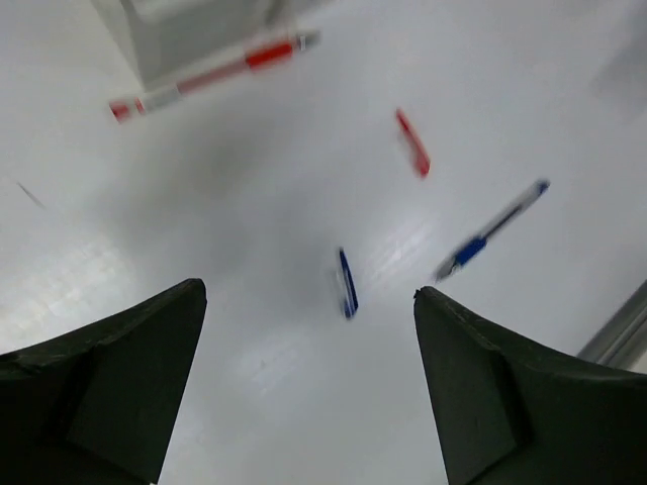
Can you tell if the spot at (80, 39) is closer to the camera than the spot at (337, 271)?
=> yes
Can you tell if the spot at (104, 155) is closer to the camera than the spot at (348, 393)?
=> yes
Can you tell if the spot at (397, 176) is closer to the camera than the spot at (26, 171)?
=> no
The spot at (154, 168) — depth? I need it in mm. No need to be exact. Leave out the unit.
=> 235
